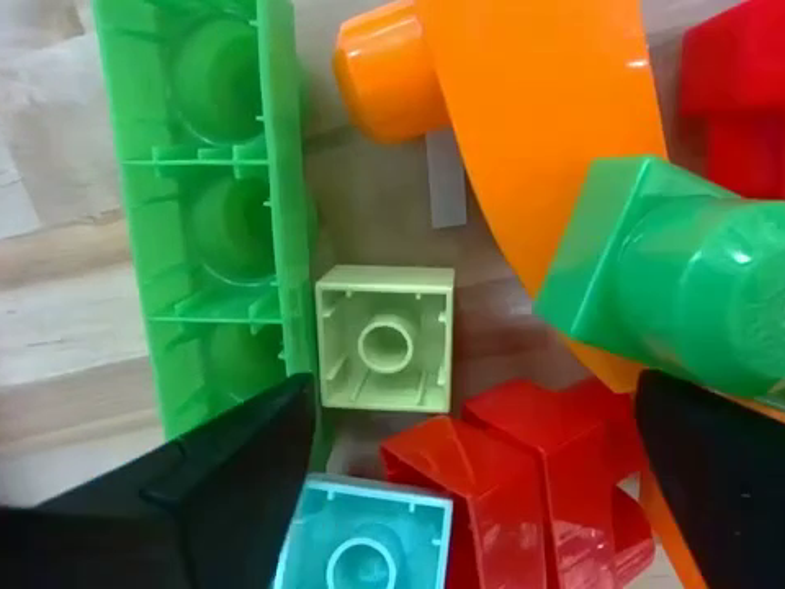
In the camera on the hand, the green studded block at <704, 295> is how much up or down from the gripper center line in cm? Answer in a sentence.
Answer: In the eye-in-hand camera, the up/down gap between the gripper's aim and the green studded block at <704, 295> is 3.3 centimetres up.
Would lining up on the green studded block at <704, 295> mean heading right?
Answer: yes
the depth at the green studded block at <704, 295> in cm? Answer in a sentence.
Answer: The z-distance from the camera to the green studded block at <704, 295> is 6.8 centimetres.
